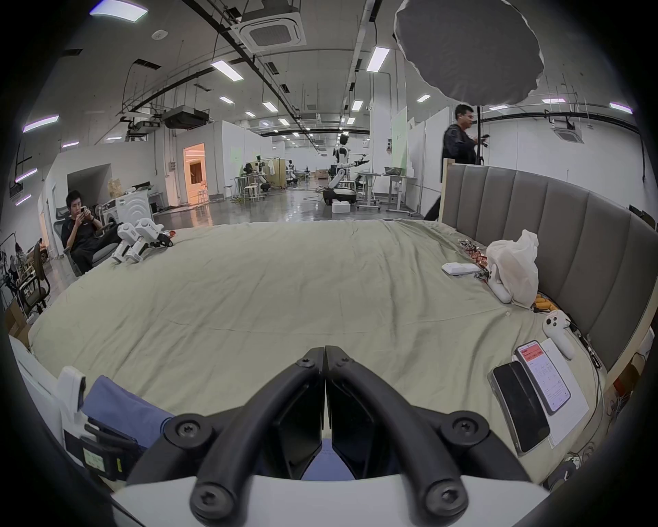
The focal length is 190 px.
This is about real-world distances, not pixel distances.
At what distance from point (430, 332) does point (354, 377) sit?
307 mm

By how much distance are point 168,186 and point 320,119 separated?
19.529 ft

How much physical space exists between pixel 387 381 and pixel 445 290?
0.295 m

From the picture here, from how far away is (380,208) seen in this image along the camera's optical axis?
12.310 feet

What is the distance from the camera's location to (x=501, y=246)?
41.8cm

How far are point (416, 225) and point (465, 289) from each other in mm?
546

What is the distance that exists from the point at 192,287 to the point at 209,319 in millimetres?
166

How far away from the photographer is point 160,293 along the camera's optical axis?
396mm

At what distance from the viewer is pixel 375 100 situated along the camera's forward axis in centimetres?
423.6

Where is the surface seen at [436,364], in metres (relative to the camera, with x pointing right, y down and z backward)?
(0.167, 0.156, -0.249)

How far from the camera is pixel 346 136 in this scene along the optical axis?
11.462ft

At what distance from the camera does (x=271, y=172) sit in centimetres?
604.7

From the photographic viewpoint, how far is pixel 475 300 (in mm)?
379

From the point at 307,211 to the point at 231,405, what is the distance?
3.760 m

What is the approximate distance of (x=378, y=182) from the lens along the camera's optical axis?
15.430ft

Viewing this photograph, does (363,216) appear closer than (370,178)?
Yes

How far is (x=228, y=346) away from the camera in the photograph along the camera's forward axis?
0.925 feet

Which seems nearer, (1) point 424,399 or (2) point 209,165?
(1) point 424,399

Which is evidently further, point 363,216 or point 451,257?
point 363,216

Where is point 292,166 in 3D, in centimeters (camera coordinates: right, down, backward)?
(-126.6, -333.8, -610.5)

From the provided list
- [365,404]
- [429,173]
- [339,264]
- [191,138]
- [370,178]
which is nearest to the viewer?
[365,404]

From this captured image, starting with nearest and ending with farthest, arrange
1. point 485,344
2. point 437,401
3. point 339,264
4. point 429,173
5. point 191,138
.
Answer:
point 437,401 < point 485,344 < point 339,264 < point 429,173 < point 191,138

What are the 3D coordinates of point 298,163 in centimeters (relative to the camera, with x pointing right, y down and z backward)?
(-106.2, -347.1, -614.0)
